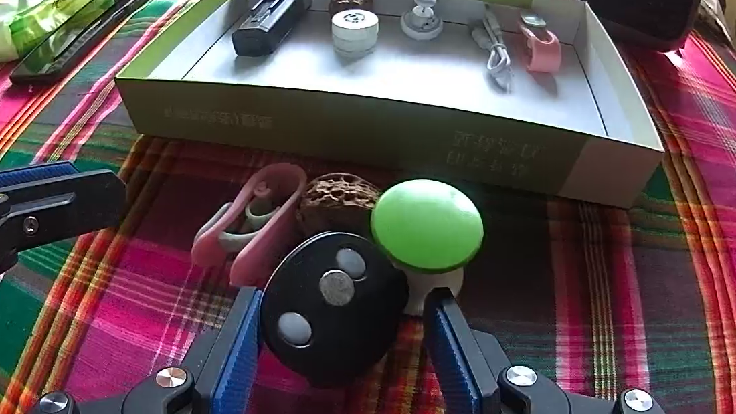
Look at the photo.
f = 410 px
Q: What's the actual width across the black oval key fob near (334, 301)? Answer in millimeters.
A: 42 millimeters.
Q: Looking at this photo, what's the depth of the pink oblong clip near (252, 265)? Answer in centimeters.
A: 13.0 centimeters.
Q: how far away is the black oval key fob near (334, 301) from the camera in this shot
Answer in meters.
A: 0.111 meters.
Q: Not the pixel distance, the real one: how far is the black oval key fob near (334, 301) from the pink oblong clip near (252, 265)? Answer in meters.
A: 0.034 meters.
